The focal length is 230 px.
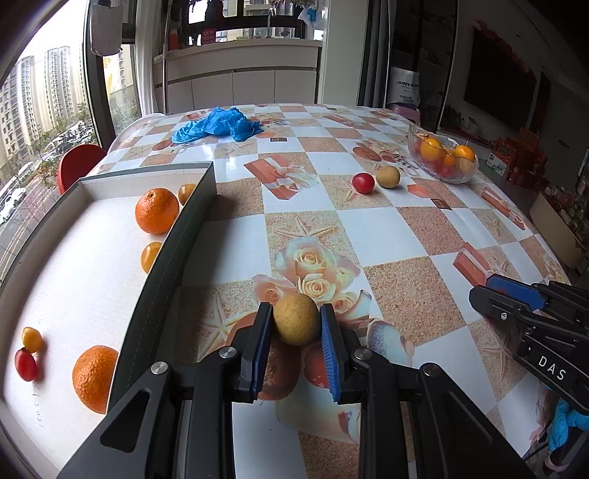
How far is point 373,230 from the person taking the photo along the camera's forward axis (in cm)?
18.4

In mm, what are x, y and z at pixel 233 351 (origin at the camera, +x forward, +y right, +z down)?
(79, -24, 38)

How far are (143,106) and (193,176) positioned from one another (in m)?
1.615

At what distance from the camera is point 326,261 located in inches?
6.27

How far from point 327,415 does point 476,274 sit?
17.1cm

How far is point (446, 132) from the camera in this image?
1.796m

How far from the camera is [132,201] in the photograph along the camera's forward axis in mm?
199

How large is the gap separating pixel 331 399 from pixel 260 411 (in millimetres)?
36

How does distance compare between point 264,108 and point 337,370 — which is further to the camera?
point 264,108

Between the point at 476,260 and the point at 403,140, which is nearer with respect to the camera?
the point at 476,260

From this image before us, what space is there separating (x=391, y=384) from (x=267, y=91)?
66.21 inches

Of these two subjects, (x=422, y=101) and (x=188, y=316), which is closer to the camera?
(x=188, y=316)

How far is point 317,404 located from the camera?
95mm

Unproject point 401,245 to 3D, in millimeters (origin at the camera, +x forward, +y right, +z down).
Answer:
(173, 86, -5)

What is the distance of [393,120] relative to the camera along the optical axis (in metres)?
0.490

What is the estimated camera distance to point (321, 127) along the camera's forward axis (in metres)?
0.382

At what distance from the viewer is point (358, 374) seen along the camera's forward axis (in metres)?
0.072

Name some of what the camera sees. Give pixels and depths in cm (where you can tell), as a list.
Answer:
- red tomato (25, 365)
- red chair (79, 164)
- tan round fruit (296, 322): 10.5 cm
- white tray (177, 240): 13.3 cm
